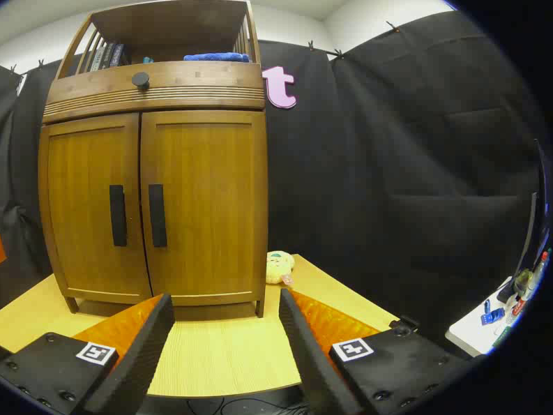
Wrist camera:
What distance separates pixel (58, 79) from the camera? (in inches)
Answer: 11 inches.
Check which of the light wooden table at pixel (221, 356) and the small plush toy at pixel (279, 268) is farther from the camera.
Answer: The small plush toy.
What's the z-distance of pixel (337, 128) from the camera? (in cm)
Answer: 116 centimeters.
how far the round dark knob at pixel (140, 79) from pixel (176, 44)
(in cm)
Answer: 47 centimeters.
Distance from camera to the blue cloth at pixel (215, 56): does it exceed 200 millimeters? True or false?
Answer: True.
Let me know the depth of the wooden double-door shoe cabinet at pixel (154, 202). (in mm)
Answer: 407 millimeters.
